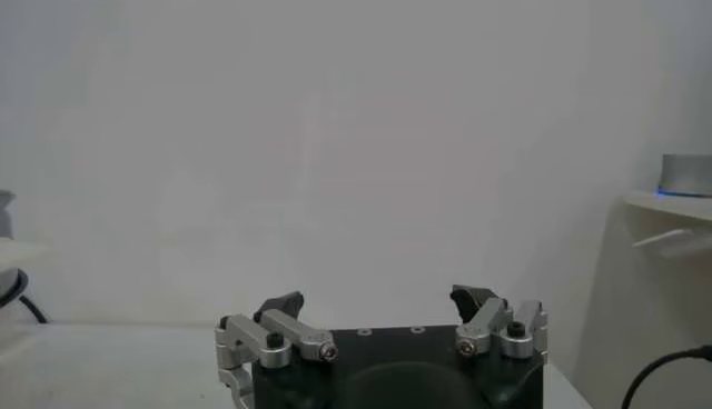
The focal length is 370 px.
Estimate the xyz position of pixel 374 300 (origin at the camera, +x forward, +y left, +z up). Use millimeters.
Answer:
(535, -21, -133)

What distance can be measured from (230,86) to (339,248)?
0.26 m

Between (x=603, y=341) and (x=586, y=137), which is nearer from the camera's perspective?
(x=586, y=137)

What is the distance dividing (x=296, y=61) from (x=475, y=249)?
34.9 cm

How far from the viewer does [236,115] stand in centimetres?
48.5

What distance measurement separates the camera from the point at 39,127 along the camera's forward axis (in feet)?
1.61

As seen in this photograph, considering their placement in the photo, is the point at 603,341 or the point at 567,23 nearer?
the point at 567,23

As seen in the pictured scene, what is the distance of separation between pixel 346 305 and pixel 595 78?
452 millimetres

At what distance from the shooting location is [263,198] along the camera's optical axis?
1.663 ft

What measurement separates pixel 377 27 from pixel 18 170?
524mm

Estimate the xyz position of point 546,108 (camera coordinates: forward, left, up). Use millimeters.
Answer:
(479, -244, 131)

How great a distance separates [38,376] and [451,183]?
1.811ft

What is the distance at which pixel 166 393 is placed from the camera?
0.40 m

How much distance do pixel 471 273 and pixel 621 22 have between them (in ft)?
1.23

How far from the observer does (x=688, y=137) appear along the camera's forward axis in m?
0.49

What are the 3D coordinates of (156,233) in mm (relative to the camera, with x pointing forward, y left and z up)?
(519, 288, -36)

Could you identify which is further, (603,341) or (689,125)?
(603,341)

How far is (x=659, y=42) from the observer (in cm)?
46.3

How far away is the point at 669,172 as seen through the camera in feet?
1.47

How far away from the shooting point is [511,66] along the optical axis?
46.8cm

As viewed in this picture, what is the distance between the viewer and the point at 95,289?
536 millimetres
